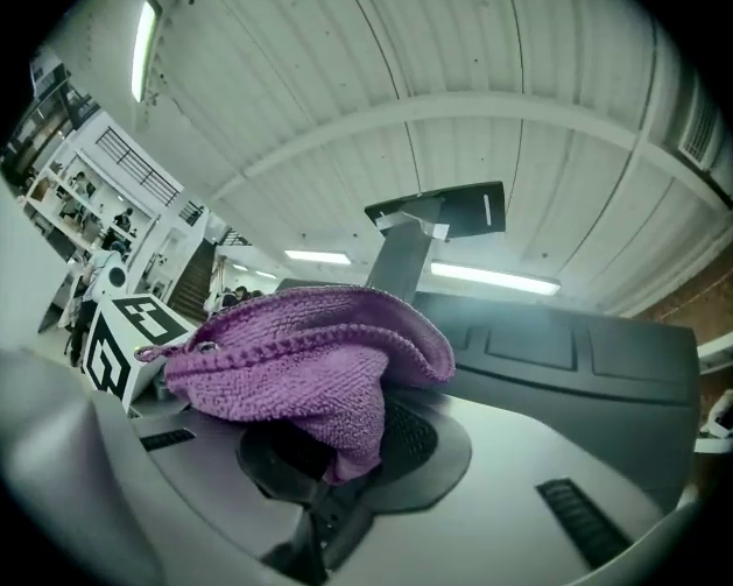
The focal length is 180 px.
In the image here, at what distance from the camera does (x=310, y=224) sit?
235.2cm

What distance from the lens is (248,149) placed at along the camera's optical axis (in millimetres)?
1353

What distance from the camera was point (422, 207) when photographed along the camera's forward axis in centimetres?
24.3

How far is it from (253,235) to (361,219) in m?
2.563

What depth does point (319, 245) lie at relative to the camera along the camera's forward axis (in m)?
2.801

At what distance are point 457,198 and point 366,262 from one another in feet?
8.504

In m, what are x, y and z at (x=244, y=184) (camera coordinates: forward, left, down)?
(1.831, 1.609, -1.442)

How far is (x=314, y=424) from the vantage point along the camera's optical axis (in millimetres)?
64

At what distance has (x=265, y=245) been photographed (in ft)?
11.111

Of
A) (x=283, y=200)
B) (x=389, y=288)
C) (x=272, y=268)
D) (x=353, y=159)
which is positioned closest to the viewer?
(x=389, y=288)

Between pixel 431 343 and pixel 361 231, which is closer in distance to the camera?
pixel 431 343

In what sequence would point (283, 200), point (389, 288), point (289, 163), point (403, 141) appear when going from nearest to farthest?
point (389, 288)
point (403, 141)
point (289, 163)
point (283, 200)

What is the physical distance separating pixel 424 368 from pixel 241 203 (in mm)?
3311

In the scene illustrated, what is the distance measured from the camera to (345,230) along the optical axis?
2.229m

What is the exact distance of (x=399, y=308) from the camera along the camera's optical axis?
0.290 feet

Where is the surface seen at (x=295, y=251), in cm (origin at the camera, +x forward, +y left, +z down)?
(250.9, 107.0, -63.5)

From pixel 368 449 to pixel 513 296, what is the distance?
250.0cm

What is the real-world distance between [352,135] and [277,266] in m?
4.142

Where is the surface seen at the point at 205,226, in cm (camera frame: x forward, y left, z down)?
(451.7, 545.4, -228.4)

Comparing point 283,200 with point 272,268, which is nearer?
point 283,200

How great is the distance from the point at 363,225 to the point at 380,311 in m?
2.106

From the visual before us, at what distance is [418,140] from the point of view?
95.6cm

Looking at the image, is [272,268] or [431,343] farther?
[272,268]
